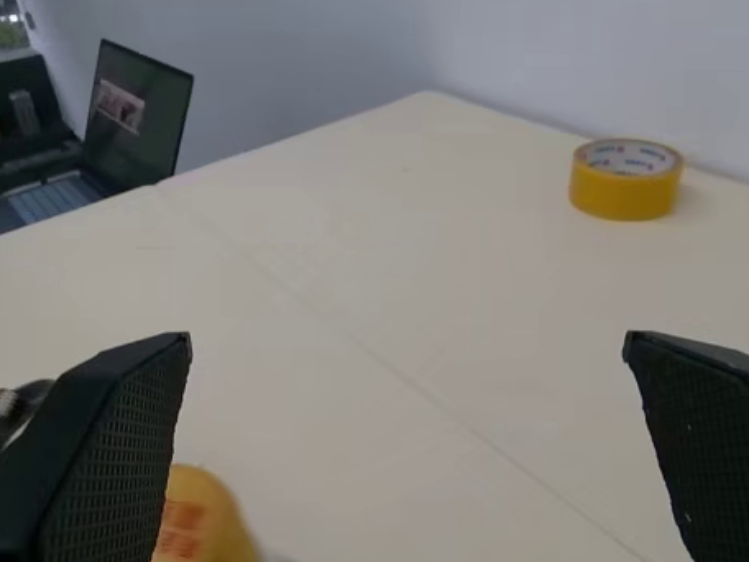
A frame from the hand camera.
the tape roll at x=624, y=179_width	8.7 cm.
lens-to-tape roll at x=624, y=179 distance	53.8 cm.
